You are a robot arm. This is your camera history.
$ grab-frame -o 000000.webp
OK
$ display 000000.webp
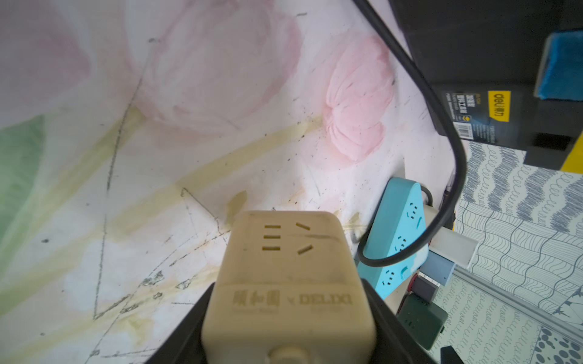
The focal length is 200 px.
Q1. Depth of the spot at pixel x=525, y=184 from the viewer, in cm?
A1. 47.4 centimeters

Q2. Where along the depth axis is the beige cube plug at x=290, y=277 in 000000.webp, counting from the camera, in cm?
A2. 7.4 centimeters

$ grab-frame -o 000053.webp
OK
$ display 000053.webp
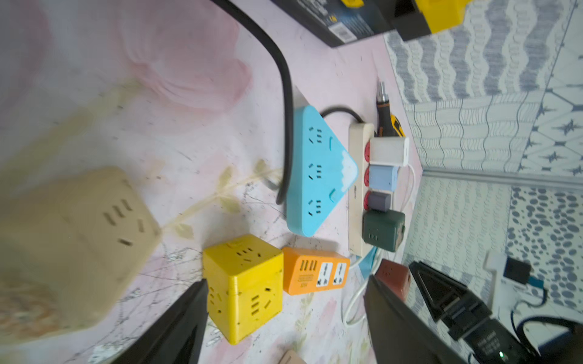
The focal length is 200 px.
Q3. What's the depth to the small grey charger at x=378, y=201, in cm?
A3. 38.5 centimeters

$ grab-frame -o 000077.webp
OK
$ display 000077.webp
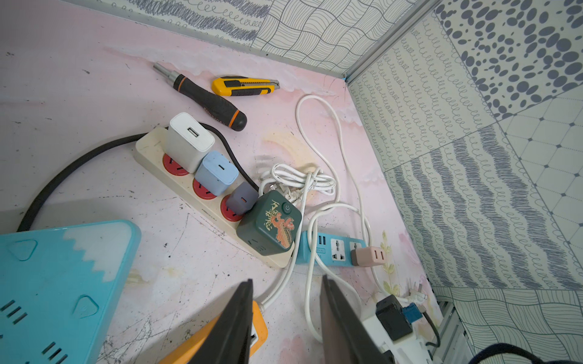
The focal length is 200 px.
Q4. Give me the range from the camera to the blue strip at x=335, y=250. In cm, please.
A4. 36.3 centimeters

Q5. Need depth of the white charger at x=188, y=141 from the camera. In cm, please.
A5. 21.9 centimeters

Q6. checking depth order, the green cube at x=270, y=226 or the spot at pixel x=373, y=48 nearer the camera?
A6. the green cube at x=270, y=226

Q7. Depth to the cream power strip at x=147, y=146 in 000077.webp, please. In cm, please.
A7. 25.2 centimeters

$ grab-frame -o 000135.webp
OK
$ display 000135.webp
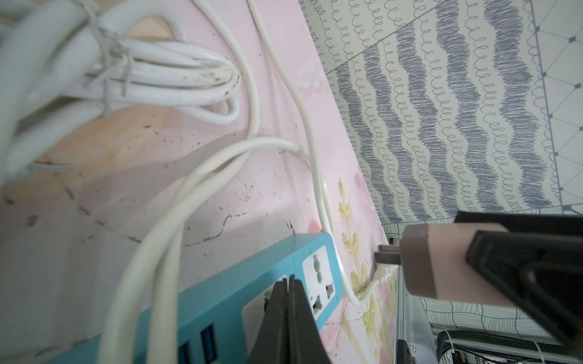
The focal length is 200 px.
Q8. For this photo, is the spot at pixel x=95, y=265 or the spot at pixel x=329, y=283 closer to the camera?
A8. the spot at pixel x=95, y=265

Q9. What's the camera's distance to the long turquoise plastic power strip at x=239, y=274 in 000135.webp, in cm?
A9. 10.5 centimeters

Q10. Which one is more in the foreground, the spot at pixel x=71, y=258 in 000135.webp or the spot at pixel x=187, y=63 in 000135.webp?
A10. the spot at pixel x=71, y=258 in 000135.webp

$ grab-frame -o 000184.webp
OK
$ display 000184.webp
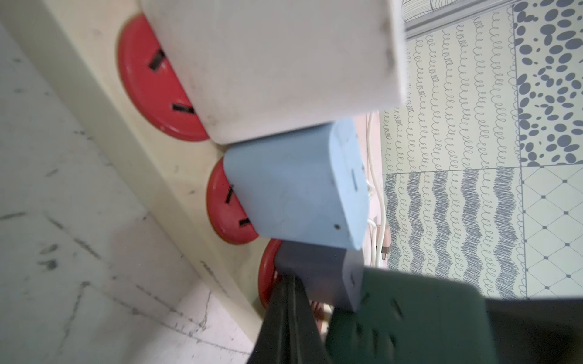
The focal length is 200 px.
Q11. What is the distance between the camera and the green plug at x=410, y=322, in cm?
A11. 7.9 centimeters

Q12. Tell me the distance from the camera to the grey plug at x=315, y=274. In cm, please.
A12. 8.6 centimeters

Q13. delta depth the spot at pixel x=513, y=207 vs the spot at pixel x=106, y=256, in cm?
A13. 37.4 centimeters

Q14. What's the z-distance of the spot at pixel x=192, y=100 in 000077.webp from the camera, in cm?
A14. 34.0 centimeters

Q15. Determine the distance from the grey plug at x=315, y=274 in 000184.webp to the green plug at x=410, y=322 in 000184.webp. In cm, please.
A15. 3.9 centimeters

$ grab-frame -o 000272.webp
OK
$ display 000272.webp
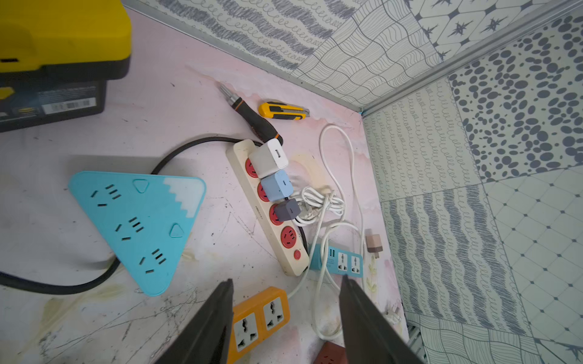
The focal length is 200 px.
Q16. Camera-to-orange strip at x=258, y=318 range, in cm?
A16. 30.3 centimeters

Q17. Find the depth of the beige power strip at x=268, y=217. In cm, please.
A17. 35.8 centimeters

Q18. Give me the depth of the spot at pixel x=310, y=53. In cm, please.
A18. 51.0 centimeters

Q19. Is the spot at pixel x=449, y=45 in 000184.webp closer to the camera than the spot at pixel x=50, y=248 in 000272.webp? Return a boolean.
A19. false

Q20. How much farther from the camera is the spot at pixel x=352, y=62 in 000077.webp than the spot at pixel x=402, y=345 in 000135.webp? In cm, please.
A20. 37.3 centimeters

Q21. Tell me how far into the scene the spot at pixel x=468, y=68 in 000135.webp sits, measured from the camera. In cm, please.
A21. 32.4 centimeters

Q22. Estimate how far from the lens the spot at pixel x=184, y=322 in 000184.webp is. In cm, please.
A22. 9.3 centimeters

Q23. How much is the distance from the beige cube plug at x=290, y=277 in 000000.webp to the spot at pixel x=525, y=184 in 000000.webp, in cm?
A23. 68.4 centimeters

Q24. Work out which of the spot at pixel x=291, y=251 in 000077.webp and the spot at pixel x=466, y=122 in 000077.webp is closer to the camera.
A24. the spot at pixel x=291, y=251 in 000077.webp

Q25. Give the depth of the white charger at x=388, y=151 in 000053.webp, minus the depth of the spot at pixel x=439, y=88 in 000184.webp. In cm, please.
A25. -15.2 centimeters

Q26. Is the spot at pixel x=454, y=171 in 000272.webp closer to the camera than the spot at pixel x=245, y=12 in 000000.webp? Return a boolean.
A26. false

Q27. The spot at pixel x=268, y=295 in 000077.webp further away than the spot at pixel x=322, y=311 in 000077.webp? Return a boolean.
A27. true

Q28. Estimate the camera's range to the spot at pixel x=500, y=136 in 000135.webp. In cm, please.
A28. 33.9 centimeters

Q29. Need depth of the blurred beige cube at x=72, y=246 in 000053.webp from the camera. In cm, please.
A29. 8.8 centimeters

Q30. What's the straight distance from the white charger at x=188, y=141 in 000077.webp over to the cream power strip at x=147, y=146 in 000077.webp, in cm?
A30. 7.4 centimeters

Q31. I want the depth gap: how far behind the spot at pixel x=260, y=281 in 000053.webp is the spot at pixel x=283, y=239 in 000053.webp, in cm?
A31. 10.3 centimeters

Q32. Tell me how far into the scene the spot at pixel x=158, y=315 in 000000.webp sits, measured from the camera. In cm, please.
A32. 13.4 centimeters

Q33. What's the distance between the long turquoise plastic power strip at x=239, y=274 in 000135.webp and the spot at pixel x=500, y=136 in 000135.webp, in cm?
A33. 45.8 centimeters

